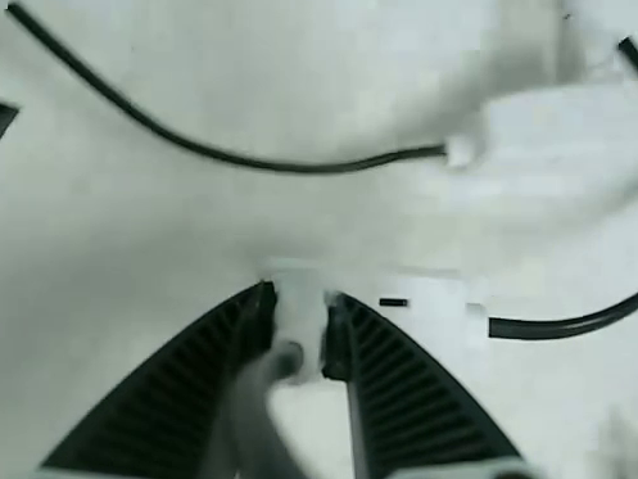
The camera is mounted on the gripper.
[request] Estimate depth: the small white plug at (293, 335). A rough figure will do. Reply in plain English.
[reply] From where the picture was taken, the small white plug at (293, 335) is about 0.13m away.
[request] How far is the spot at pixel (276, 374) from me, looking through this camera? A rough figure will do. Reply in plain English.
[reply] Judging by eye, the spot at pixel (276, 374) is 0.12m from the camera.
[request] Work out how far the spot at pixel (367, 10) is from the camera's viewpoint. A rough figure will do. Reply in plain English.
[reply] Along the camera's viewing axis, the spot at pixel (367, 10) is 0.19m out.
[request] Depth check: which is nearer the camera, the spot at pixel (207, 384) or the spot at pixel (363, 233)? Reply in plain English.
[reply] Looking at the spot at pixel (207, 384) and the spot at pixel (363, 233), what sits nearer the lens is the spot at pixel (207, 384).
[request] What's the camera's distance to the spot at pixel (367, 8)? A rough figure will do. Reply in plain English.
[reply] Along the camera's viewing axis, the spot at pixel (367, 8) is 0.19m out.
